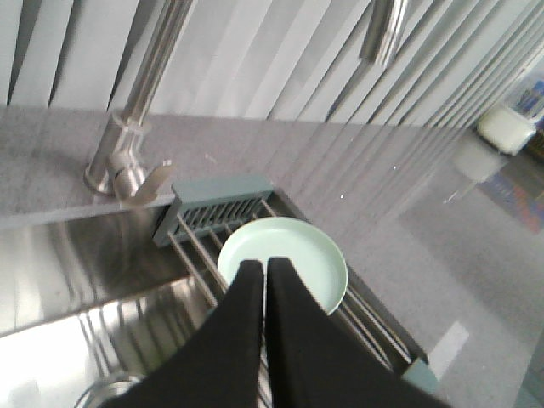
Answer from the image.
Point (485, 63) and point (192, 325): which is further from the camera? point (485, 63)
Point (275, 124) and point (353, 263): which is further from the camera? point (275, 124)
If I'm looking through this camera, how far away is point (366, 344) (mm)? 577
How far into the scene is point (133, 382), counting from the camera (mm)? 540
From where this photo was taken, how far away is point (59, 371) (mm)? 502
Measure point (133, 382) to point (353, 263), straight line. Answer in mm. 352
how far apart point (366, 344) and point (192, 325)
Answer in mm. 251
